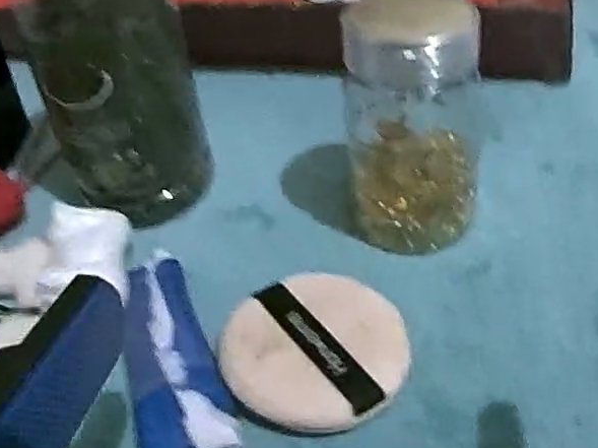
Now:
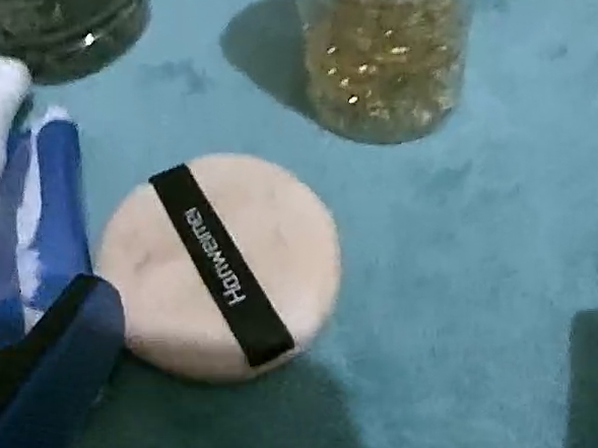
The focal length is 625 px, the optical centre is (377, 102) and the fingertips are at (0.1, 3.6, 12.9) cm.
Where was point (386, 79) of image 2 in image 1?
[421, 206]
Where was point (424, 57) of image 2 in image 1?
[447, 186]
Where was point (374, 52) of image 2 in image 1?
[409, 186]
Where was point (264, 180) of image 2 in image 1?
[344, 288]
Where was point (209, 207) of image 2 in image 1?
[306, 311]
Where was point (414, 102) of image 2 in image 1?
[443, 220]
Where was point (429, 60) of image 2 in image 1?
[451, 188]
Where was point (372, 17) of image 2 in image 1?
[403, 159]
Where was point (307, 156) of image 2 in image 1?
[367, 269]
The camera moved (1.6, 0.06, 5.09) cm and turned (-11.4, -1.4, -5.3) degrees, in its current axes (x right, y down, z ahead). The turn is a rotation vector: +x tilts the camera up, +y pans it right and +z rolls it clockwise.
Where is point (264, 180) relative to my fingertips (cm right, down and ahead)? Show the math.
Same point in image 1: (344, 288)
Lens distortion: small
Without the rotation = (344, 288) rotated by (11.4, 1.4, 5.3) degrees = (350, 156)
Shift in x = 350 − 264 = 86 px
Pixels from centre = 350 − 377 = -27 px
Depth = (focal length × move right − pixels from centre × move ahead) ÷ shift = (625 × 1.6 − (-27) × 5.09) ÷ 86 = (1000 − (-137.43)) ÷ 86 = 1137.43 ÷ 86 = 13.2 cm
Right of the camera = (x − centre x) × depth ÷ focal length = (264 − 377) × 13.2 ÷ 625 = -2.4 cm
Down from the camera = (y − centre y) × depth ÷ focal length = (180 − 102) × 13.2 ÷ 625 = 1.6 cm
Offset = (right, down, depth) − fingertips = (-2.4, 1.6, 13.2) − (0.1, 3.6, 12.9) = (-2.5, -2.0, 0.3) cm
Would the fingertips close on that exact spot? maybe
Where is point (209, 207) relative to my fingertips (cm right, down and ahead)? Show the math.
Same point in image 1: (306, 311)
Lens distortion: small
Without the rotation = (306, 311) rotated by (11.4, 1.4, 5.3) degrees = (312, 173)
Shift in x = 312 − 209 = 103 px
Pixels from centre = 312 − 377 = -65 px
Depth = (focal length × move right − pixels from centre × move ahead) ÷ shift = (625 × 1.6 − (-65) × 5.09) ÷ 103 = (1000 − (-330.85)) ÷ 103 = 1330.85 ÷ 103 = 12.9 cm
Right of the camera = (x − centre x) × depth ÷ focal length = (209 − 377) × 12.9 ÷ 625 = -3.5 cm
Down from the camera = (y − centre y) × depth ÷ focal length = (207 − 102) × 12.9 ÷ 625 = 2.2 cm
Offset = (right, down, depth) − fingertips = (-3.5, 2.2, 12.9) − (0.1, 3.6, 12.9) = (-3.6, -1.4, 0.0) cm
Would the fingertips close on that exact spot? maybe
